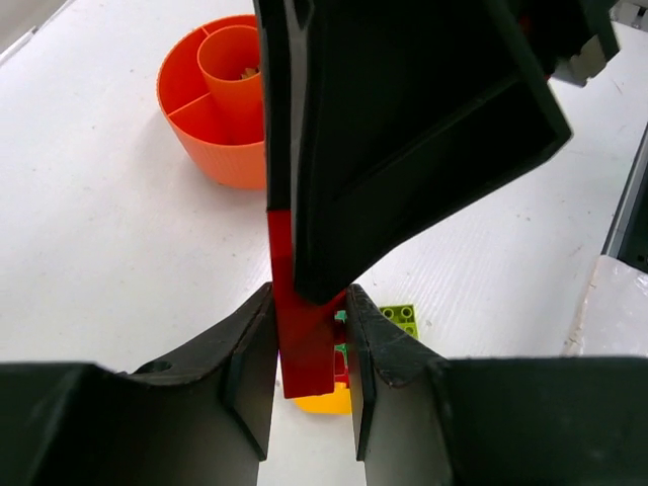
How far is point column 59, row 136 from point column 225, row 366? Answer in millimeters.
476
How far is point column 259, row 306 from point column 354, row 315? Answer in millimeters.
29
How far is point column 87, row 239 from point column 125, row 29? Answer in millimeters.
285
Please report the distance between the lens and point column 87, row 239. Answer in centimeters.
38.8
